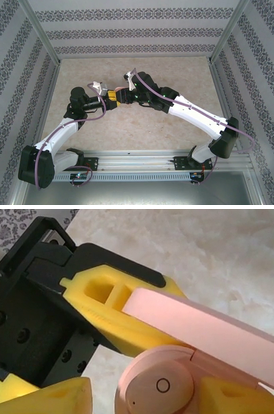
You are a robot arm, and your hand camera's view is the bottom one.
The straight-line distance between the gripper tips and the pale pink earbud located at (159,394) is 0.4 cm.
